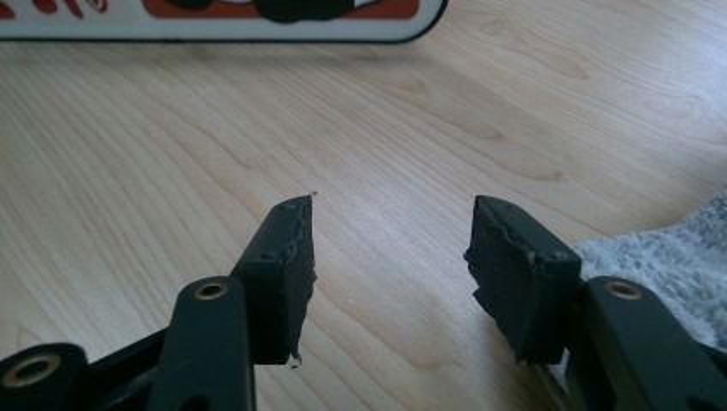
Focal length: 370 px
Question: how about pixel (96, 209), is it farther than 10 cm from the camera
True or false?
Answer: true

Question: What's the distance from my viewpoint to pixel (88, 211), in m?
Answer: I'd estimate 0.194 m.

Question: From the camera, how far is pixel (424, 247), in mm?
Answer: Looks like 165 mm.

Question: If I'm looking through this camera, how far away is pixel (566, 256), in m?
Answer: Looks like 0.070 m.

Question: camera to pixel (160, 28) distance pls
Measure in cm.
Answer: 22.0 cm from the camera.

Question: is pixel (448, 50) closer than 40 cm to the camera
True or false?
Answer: true

